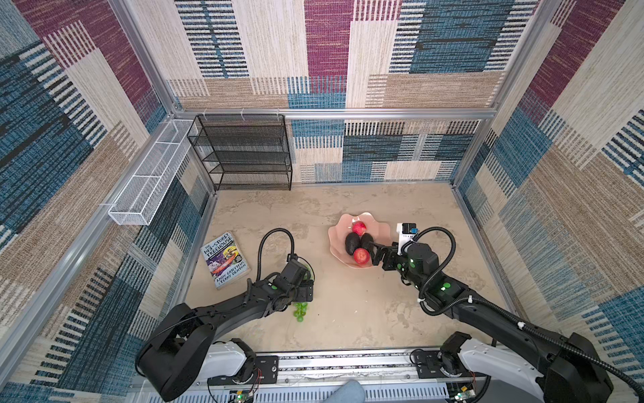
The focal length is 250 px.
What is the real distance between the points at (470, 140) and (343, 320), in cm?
90.4
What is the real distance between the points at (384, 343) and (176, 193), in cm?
92.0
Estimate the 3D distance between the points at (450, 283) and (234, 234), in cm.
81.5
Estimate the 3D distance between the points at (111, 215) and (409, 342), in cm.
90.7
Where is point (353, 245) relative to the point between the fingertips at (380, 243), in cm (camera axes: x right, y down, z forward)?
-7.4, 2.4, 13.5
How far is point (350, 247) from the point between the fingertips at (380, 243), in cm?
16.7
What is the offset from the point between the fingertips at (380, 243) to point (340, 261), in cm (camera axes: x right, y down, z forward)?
-12.2, 7.9, 9.9
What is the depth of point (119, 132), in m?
0.716
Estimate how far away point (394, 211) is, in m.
1.141
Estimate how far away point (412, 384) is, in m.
0.742
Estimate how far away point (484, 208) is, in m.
1.068
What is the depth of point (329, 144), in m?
1.112
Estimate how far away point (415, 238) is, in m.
0.693
